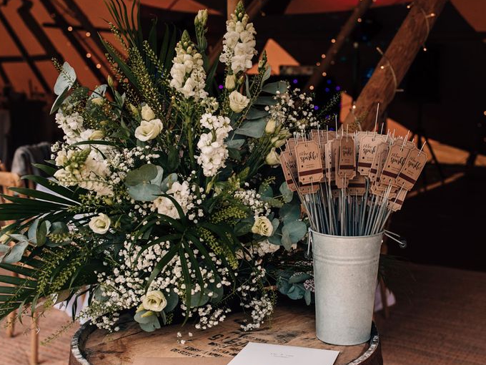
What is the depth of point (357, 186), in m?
1.412
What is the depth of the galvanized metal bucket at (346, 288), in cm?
141.3
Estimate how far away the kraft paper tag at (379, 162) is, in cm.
138.5
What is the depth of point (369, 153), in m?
1.394
